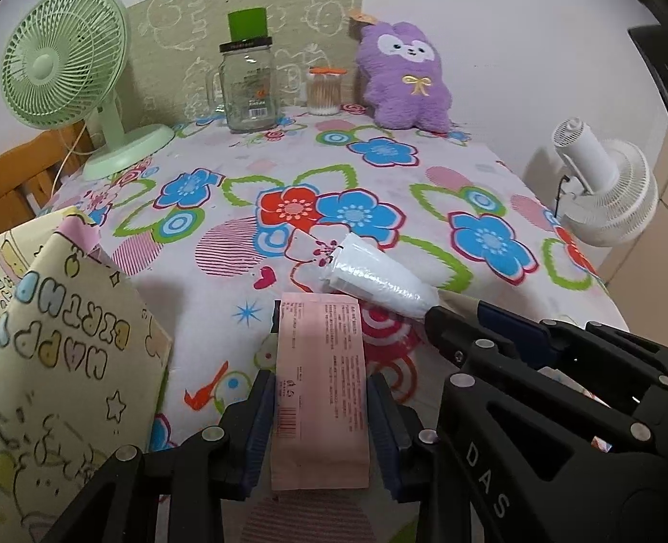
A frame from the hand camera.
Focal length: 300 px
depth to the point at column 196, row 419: 117 millimetres
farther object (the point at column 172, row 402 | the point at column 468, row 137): the point at column 468, row 137
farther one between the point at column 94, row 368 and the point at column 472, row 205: the point at column 472, row 205
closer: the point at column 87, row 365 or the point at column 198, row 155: the point at column 87, row 365
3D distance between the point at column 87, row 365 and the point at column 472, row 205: 294 millimetres
